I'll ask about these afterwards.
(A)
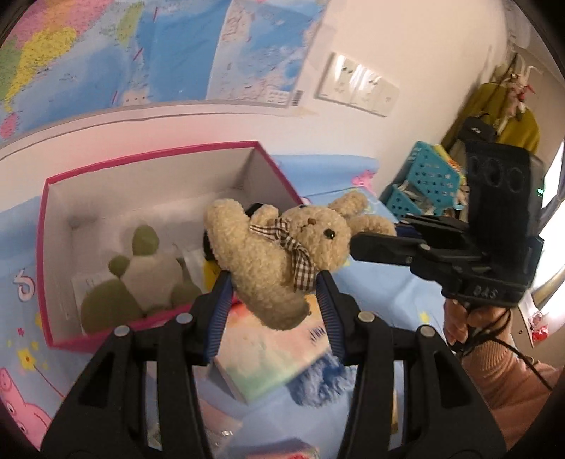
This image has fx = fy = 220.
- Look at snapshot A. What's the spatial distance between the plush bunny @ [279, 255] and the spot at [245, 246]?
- Approximately 1.9 cm
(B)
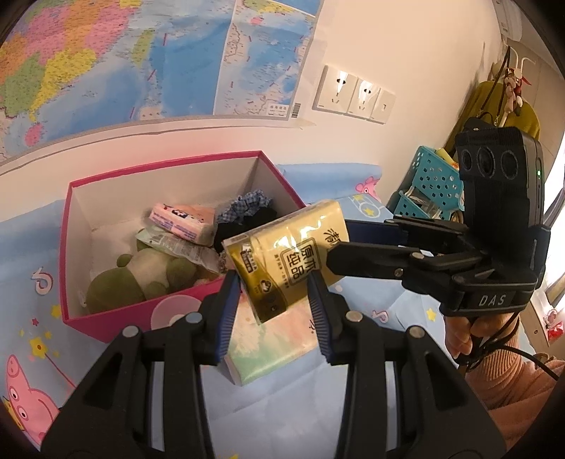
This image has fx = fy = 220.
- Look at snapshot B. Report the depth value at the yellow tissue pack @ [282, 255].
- Approximately 11.4 cm
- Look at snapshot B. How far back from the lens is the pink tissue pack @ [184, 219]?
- Approximately 23.4 cm
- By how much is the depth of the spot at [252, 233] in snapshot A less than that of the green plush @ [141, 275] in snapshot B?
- 5.4 cm
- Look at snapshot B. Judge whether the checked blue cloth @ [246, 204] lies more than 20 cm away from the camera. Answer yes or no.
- Yes
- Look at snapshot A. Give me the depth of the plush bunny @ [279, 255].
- Approximately 11.8 cm
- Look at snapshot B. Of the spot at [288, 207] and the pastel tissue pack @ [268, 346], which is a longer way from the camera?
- The spot at [288, 207]
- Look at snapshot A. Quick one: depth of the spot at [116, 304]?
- Approximately 13.5 cm
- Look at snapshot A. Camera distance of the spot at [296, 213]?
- Approximately 13.1 cm
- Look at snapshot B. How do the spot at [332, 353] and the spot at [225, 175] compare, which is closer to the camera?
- The spot at [332, 353]
